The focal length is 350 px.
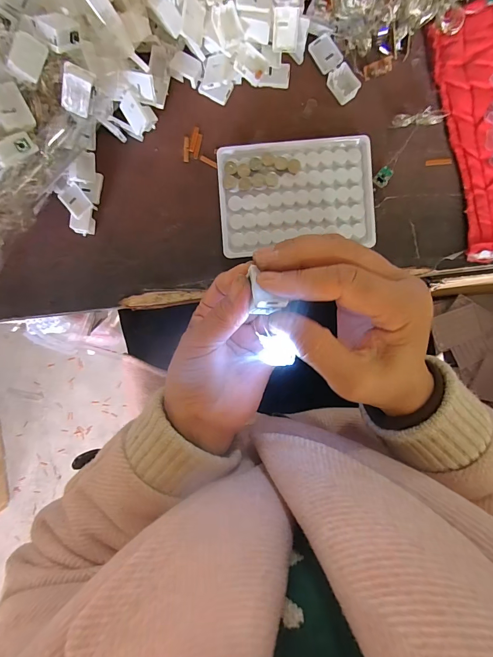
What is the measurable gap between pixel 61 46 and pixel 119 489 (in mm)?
307

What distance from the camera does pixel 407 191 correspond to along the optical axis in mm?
303

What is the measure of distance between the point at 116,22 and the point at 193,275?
0.184 metres

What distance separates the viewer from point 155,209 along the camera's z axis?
12.22 inches

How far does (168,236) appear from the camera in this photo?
311mm

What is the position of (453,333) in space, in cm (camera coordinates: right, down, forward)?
(56.0, 1.4, 93.2)

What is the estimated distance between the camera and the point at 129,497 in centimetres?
24.9

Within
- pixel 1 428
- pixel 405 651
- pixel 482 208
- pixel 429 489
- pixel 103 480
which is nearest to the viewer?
pixel 405 651

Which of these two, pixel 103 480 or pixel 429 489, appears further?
pixel 103 480

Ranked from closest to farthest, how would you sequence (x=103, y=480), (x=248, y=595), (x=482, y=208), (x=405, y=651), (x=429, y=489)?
1. (x=405, y=651)
2. (x=248, y=595)
3. (x=429, y=489)
4. (x=103, y=480)
5. (x=482, y=208)

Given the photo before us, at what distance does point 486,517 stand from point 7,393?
123.7 cm

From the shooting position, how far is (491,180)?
0.297 m

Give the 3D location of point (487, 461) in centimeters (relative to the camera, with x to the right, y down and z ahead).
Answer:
(16.6, 9.1, 23.7)

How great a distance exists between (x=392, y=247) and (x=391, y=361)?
150 millimetres

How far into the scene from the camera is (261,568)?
0.604ft

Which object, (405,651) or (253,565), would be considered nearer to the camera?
(405,651)

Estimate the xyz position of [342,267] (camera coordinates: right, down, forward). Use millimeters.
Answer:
(50, -31, 179)

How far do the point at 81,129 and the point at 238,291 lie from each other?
21.7 centimetres

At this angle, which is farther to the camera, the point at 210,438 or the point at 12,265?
the point at 12,265

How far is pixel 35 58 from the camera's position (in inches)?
8.82

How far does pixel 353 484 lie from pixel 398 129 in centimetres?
29.0

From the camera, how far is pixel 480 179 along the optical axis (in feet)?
0.973

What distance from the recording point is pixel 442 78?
0.295m
